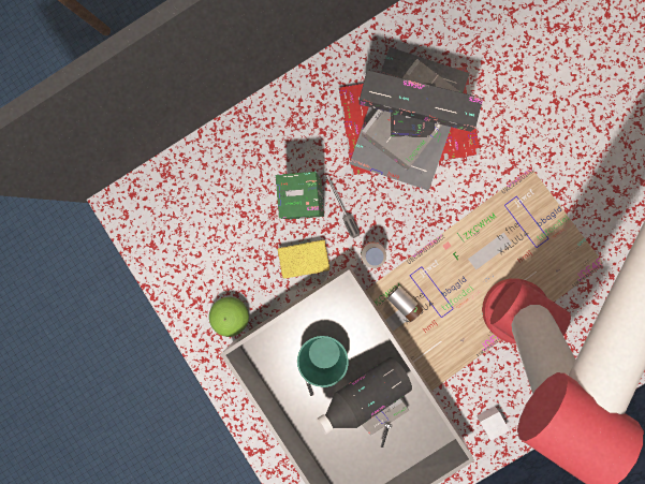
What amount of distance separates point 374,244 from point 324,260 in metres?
0.109

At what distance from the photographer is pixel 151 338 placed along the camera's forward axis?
1.936 m

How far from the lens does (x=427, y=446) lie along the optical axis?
1.236 metres

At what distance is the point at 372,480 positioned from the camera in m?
1.242

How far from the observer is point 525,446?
4.040ft

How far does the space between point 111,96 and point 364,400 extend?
60.5 cm

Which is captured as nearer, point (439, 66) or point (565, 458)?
point (565, 458)

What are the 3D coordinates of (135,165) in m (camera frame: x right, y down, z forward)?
(-0.345, -0.141, 1.235)

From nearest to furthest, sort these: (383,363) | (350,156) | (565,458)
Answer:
(565,458)
(383,363)
(350,156)

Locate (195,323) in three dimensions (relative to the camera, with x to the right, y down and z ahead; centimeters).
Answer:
(-23.7, 15.2, 125.2)

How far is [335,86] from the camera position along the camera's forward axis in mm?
1230

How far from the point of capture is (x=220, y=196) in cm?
124.4

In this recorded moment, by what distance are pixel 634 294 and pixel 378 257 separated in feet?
1.467

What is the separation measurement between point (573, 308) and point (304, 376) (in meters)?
0.505

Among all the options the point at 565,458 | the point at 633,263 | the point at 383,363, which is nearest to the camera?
the point at 565,458

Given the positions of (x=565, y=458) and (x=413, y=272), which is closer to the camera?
(x=565, y=458)

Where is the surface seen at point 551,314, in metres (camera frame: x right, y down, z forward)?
(0.362, 0.116, 1.063)

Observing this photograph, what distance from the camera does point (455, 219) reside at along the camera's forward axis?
122.6 centimetres

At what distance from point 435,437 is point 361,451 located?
13.9 centimetres

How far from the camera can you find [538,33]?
1.211 meters

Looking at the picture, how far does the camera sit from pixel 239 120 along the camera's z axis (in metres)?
1.239

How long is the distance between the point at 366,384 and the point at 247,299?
287mm
